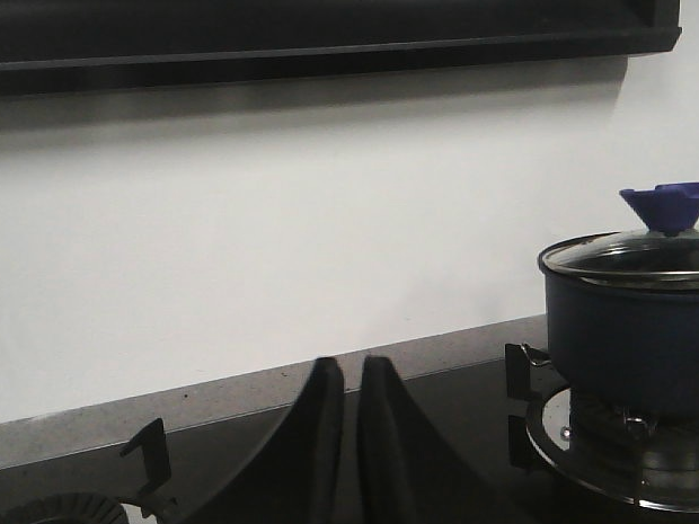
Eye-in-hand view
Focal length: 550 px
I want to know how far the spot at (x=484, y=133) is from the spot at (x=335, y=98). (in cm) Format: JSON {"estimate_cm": 17.7}
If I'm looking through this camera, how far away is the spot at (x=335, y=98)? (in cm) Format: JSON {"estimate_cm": 57.7}
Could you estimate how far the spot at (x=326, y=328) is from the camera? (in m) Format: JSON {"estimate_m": 0.630}
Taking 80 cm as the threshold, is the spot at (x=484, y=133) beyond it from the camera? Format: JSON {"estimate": false}
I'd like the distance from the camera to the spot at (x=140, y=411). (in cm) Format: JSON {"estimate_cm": 55.9}
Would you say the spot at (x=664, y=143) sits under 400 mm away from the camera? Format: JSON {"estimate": false}
